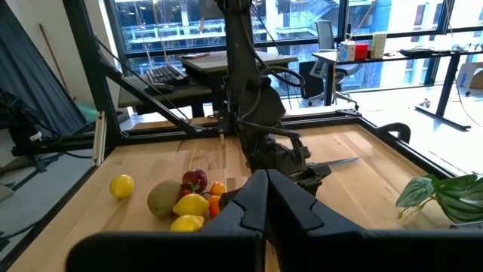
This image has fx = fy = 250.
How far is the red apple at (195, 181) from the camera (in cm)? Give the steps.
Real size ≈ 4.6 cm
Endpoints: (182, 181), (207, 181)
Size in pixels = 207 - 182 = 25 px
Depth = focal length × real size / size in pixels = 250 × 4.6 / 25 = 46.0 cm
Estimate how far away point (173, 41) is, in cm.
330.0
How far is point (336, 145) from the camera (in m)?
0.62
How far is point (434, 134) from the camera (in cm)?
241.1
